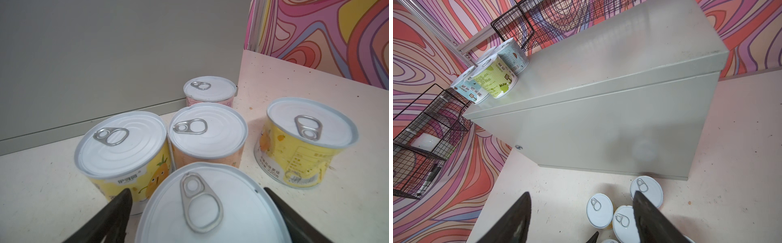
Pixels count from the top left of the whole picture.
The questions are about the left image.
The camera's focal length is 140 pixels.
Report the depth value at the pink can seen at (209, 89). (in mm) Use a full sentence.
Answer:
Judging by eye, the pink can seen at (209, 89) is 193mm from the camera.
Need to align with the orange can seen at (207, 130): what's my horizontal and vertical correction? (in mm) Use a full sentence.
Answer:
To aim the arm at the orange can seen at (207, 130), jog it 12mm right and 21mm up.
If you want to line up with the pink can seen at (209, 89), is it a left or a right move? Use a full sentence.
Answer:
Horizontally, the pink can seen at (209, 89) is offset from the gripper to the right.
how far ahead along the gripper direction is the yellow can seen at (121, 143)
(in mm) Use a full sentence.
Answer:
The fingertips would come level with the yellow can seen at (121, 143) after a forward move of 37mm.
